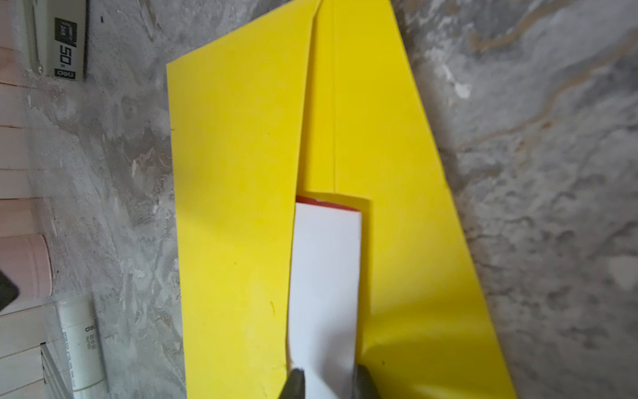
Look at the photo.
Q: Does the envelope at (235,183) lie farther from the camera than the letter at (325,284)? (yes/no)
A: Yes.
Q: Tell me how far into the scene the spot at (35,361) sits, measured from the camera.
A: Approximately 60.0 centimetres.
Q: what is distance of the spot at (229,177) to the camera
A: Approximately 12.7 centimetres.
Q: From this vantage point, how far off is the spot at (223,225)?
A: Approximately 13.3 centimetres.
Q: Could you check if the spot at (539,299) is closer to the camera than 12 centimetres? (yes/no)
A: Yes.
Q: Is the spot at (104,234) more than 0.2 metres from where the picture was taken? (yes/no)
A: Yes.
